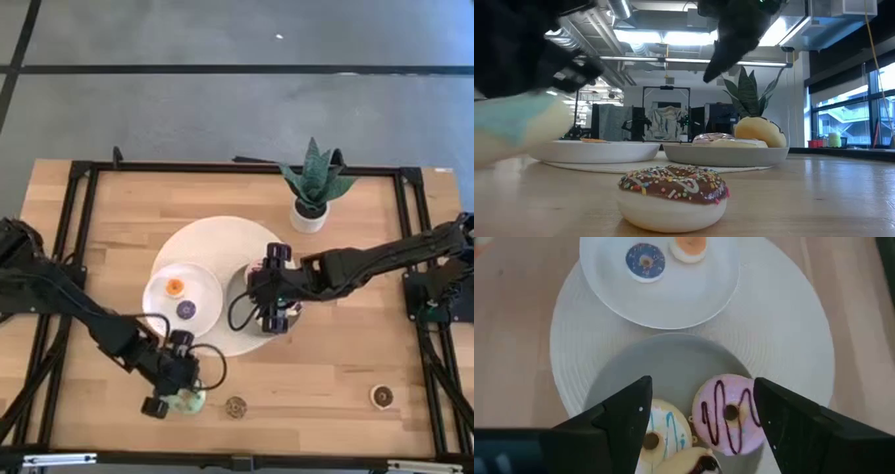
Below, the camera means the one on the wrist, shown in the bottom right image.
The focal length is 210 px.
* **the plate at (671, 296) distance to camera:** 10.5 in.
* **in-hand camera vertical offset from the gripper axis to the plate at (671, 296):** 1.2 in up.
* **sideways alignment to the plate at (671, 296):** 1.1 in to the left.
